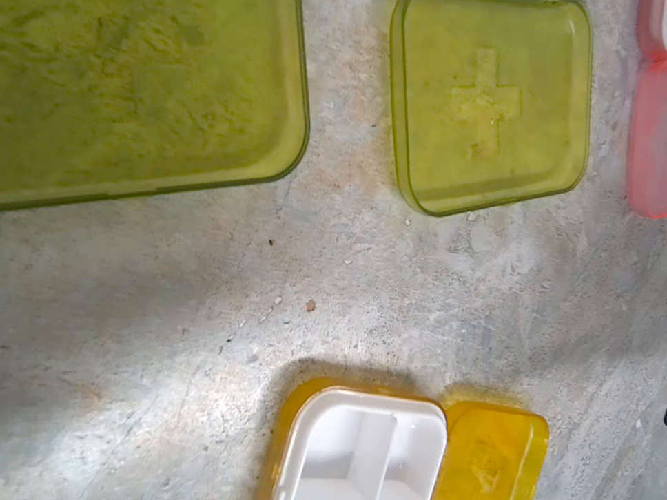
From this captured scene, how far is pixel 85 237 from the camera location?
11.1cm

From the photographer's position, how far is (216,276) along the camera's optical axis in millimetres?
128

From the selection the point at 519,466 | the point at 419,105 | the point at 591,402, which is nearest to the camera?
the point at 419,105

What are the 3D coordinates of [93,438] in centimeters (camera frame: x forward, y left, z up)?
(11.8, 6.2, -4.6)

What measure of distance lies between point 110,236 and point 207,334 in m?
0.04

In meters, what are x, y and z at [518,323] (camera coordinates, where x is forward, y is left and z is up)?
(0.199, -0.080, -0.030)

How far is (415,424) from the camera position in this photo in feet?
0.54

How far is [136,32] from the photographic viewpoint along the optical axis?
110mm

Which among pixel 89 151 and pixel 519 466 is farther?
pixel 519 466

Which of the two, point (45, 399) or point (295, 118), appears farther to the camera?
point (295, 118)

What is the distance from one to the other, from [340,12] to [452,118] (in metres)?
0.05

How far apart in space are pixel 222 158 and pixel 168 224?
0.02 m

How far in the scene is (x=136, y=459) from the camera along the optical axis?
0.12 meters

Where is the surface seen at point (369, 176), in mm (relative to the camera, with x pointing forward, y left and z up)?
(149, -11, 22)

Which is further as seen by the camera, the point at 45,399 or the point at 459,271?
the point at 459,271

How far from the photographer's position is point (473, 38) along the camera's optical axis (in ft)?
0.53

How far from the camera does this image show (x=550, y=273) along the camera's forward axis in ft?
0.67

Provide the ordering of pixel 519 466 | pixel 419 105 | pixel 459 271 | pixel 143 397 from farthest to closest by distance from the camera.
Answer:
pixel 519 466
pixel 459 271
pixel 419 105
pixel 143 397

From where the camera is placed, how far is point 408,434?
166 millimetres

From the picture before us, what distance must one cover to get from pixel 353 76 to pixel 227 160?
1.83 inches

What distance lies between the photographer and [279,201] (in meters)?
0.14

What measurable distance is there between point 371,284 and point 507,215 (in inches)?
2.71

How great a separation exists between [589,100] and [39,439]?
0.735ft
